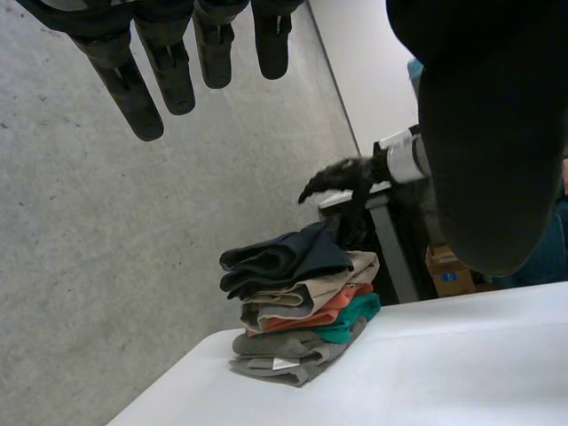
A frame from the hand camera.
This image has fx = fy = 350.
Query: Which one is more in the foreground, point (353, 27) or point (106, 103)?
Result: Point (106, 103) is the nearer one.
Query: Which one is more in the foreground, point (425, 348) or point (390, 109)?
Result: Point (425, 348) is the nearer one.
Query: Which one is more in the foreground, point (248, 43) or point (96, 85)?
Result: Point (96, 85) is the nearer one.
